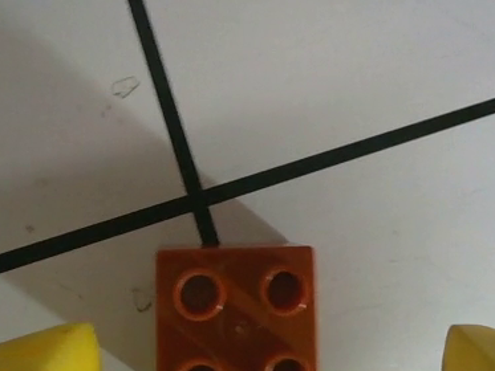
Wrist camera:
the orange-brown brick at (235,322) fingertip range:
9 millimeters.
